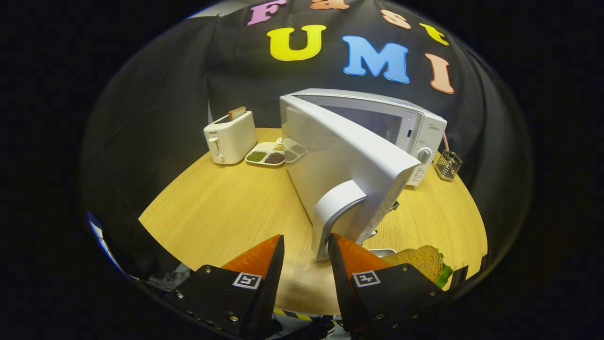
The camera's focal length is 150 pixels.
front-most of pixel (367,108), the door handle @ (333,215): door handle @ (333,215)
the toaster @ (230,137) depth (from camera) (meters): 0.47
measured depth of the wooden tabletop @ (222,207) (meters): 0.36
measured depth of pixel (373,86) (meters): 0.60
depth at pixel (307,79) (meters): 0.65
